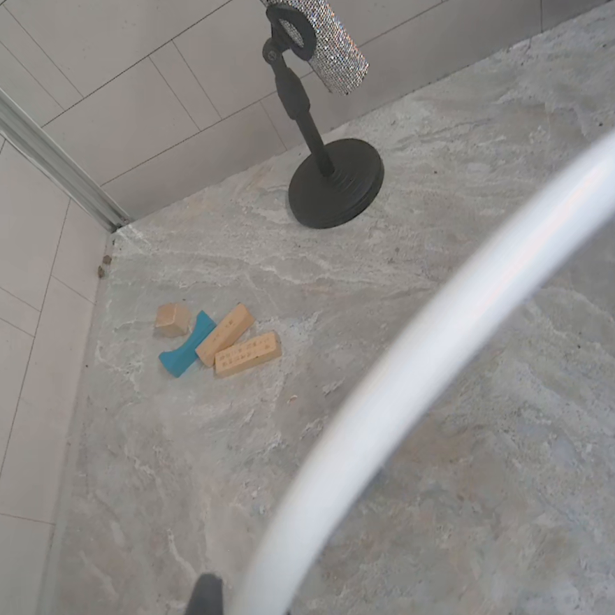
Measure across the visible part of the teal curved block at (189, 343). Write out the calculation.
True span: about 7.5 cm
Edge pixels: (166, 369), (212, 320)
Span in the image = sqrt((212 - 166)^2 + (369 - 320)^2) = 67 px
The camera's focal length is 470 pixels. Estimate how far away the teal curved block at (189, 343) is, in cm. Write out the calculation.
Distance = focal length * true span / span in the image = 470 * 7.5 / 67 = 52.6 cm
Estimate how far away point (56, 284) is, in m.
0.652
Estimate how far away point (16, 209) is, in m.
0.620
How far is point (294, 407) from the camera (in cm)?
46.4
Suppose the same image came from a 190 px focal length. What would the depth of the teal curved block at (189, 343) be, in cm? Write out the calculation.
Distance = focal length * true span / span in the image = 190 * 7.5 / 67 = 21.3 cm
